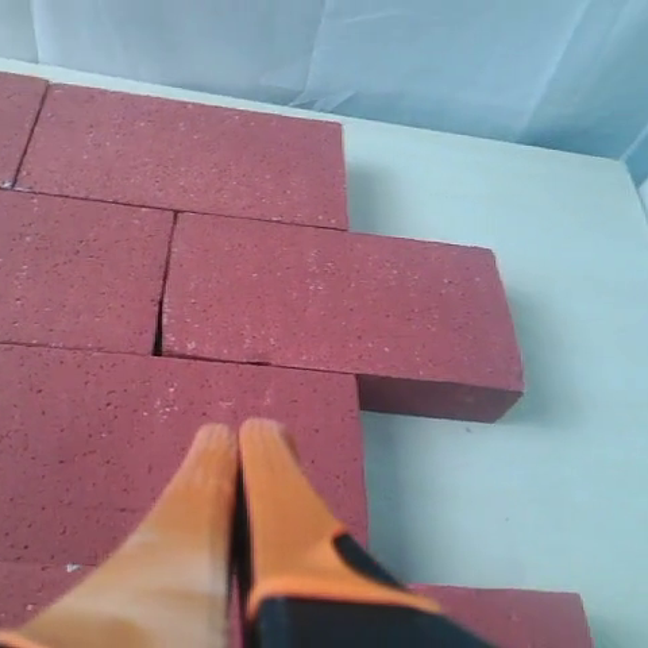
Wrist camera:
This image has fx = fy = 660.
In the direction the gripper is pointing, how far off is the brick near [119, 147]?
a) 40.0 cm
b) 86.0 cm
a
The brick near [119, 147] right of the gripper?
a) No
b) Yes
a
